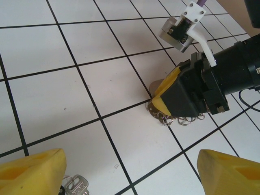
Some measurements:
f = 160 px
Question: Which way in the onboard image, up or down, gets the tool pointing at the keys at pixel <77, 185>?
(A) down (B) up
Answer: A

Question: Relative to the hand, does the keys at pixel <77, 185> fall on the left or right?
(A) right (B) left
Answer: B

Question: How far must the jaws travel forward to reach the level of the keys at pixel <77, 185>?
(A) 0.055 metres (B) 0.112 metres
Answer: A

